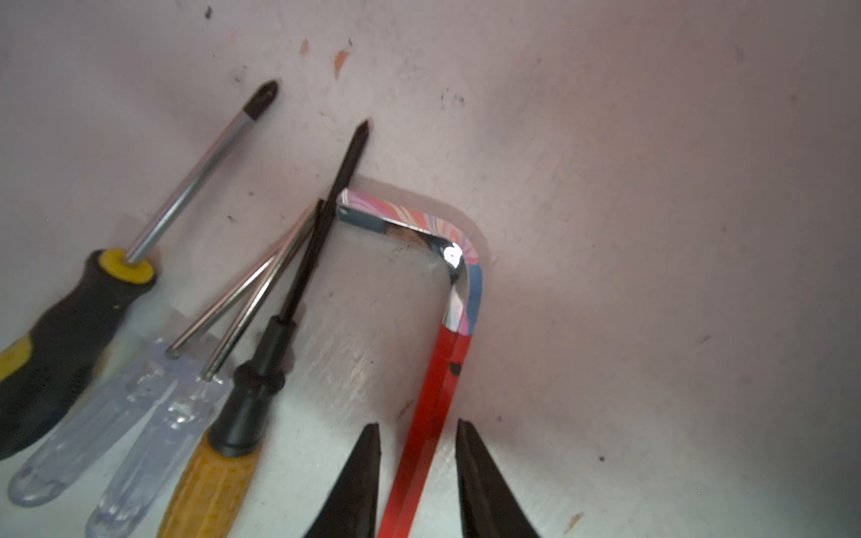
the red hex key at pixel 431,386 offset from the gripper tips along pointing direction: 0.4 in.
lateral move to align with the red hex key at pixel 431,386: Right 0.3 in.
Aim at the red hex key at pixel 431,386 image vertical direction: Up.
